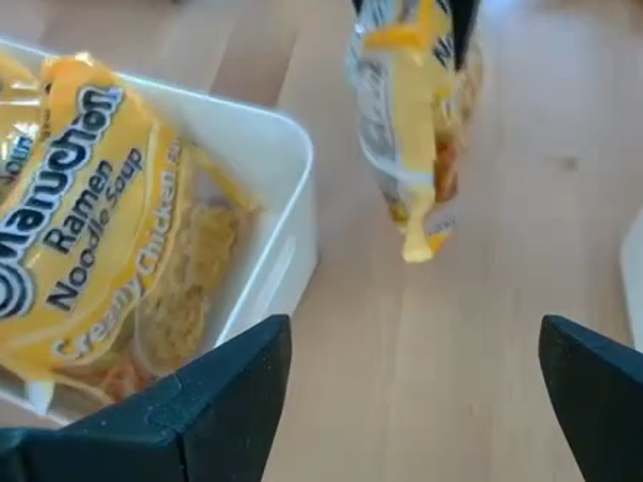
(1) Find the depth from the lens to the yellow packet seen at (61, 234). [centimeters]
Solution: I'd say 16.5 cm.
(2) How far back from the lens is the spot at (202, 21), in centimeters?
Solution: About 34.6 cm from the camera.
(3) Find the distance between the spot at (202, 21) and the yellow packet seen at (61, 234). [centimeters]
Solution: The distance is about 23.8 cm.
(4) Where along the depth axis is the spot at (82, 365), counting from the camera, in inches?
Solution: The depth is 6.8 in.
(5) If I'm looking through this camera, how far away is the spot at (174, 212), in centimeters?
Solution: Its depth is about 20.7 cm.
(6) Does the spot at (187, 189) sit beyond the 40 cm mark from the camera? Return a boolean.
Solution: False
